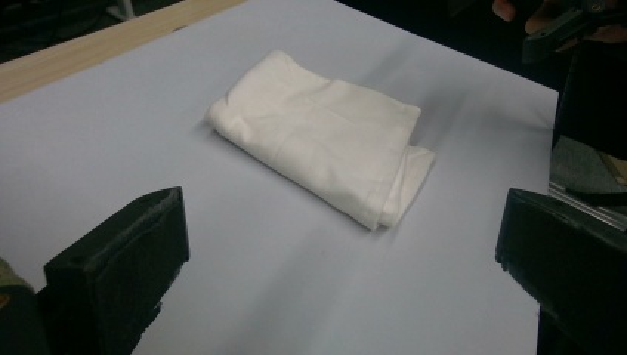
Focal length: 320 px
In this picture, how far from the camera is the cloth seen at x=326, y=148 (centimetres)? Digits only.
30.2
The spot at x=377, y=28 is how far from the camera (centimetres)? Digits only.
53.9
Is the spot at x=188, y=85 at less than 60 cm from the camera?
yep
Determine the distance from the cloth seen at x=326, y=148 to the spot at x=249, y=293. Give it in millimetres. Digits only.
144
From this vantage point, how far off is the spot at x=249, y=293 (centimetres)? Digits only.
22.9
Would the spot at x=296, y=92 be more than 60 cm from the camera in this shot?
nope
